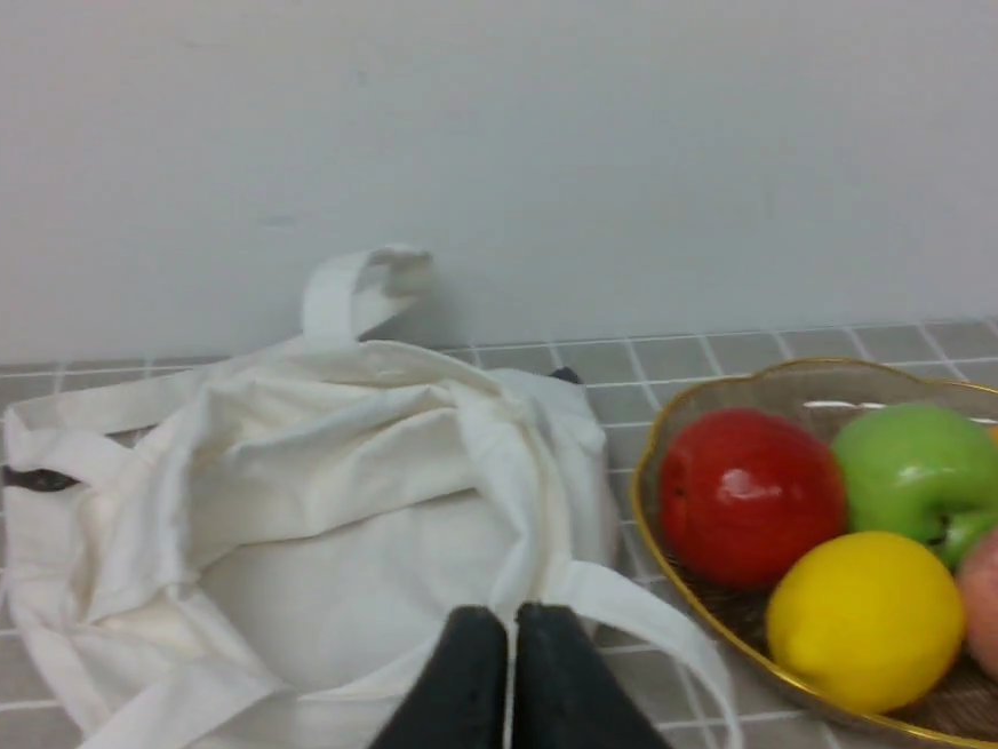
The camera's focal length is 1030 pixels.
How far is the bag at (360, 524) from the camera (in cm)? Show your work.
Actual span ≈ 25.6 cm
Edge pixels: (8, 597), (604, 474)
Apparent span = √((604 − 8)² + (597 − 474)²) = 609 px
Depth = focal length × actual span / apparent span = 1030 × 25.6 / 609 = 43.3 cm
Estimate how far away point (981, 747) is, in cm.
36.4
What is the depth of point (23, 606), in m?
0.432
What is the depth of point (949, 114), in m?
0.587
